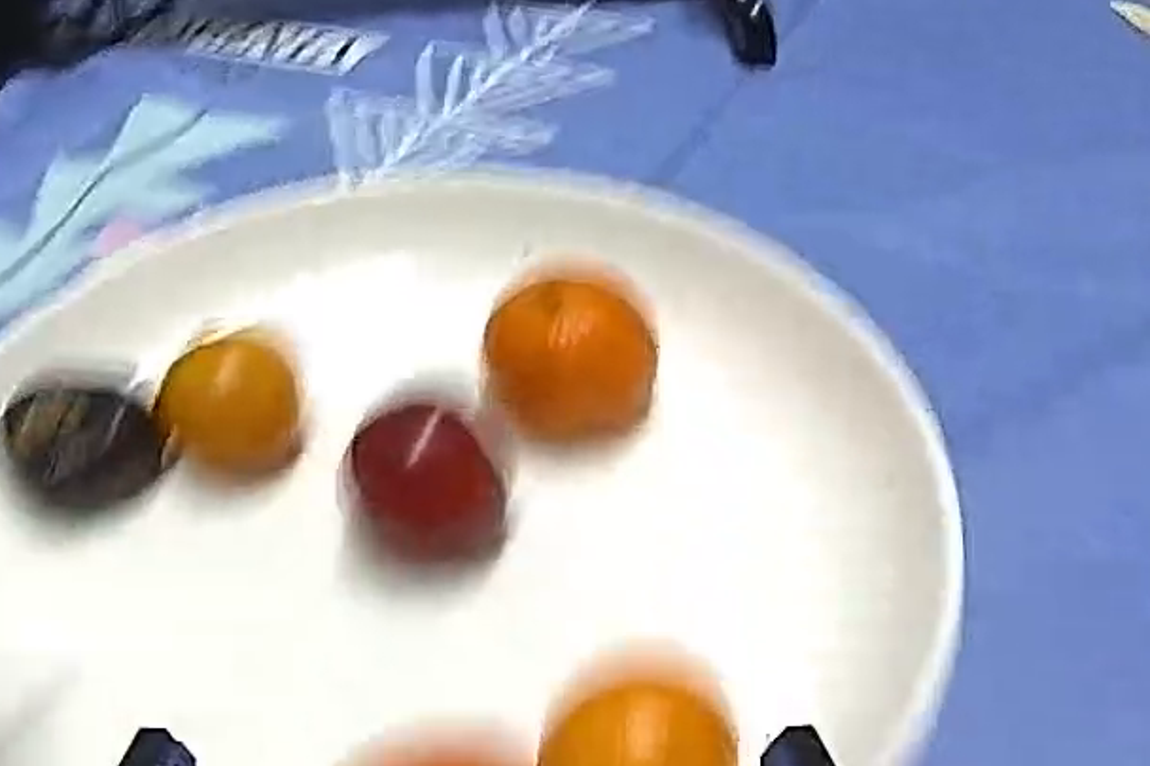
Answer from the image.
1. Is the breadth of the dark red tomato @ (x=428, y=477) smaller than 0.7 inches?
No
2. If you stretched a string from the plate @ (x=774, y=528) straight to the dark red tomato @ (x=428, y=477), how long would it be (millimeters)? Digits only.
83
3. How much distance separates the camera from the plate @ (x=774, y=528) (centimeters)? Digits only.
26.9
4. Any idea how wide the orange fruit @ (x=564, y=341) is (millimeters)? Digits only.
42
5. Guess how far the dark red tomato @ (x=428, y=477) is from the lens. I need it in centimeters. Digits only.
25.3
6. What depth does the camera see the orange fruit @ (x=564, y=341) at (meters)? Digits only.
0.278
